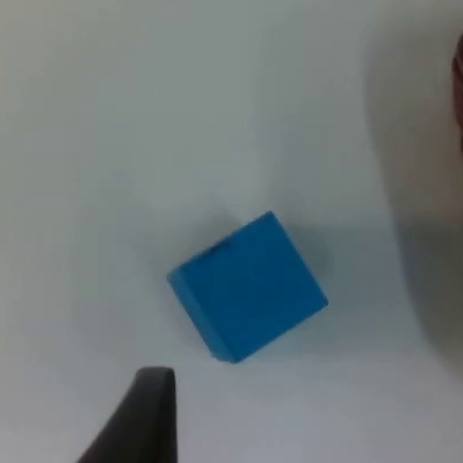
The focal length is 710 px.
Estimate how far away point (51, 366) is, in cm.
33.5
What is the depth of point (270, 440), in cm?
34.3
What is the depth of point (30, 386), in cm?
33.2
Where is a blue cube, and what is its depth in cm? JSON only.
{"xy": [246, 288], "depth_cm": 30.8}
